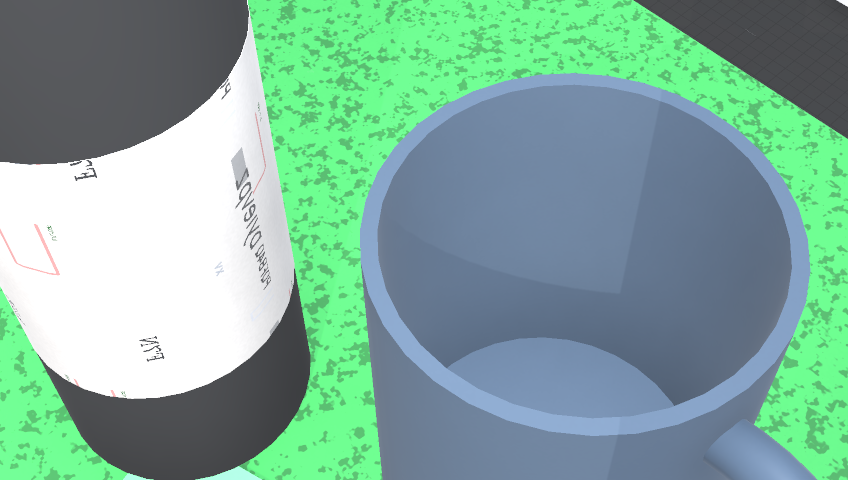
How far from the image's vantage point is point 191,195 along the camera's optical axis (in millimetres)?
205

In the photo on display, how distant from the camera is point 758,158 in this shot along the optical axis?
212 mm

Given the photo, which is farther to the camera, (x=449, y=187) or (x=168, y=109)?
(x=449, y=187)

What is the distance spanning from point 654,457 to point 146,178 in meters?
0.09

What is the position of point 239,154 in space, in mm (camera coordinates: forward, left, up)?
(211, 32, 15)

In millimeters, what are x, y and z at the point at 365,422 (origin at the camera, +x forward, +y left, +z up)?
(289, 14, -44)

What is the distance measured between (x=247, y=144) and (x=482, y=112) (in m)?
0.04

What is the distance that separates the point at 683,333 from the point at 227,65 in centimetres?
12.3

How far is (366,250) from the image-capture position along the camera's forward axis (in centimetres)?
20.2

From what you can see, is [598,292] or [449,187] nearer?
[449,187]

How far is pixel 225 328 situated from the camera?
0.24 meters

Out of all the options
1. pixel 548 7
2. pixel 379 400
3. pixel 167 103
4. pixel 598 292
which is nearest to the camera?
pixel 167 103

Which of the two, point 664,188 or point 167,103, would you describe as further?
point 664,188

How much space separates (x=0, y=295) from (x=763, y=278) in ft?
0.65

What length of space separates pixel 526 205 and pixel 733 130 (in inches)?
2.02

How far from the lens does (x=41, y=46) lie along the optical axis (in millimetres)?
168

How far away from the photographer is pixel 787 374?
11.63 inches

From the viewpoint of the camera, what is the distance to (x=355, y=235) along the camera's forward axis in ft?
1.06

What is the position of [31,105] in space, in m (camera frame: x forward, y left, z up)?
(0.176, 0.058, 0.020)

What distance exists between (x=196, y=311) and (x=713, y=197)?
0.331 feet

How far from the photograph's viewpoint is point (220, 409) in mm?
259

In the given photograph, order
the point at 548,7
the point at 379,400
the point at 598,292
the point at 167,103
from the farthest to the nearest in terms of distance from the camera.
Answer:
the point at 548,7 > the point at 598,292 > the point at 379,400 > the point at 167,103

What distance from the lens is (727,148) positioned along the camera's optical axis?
217 mm
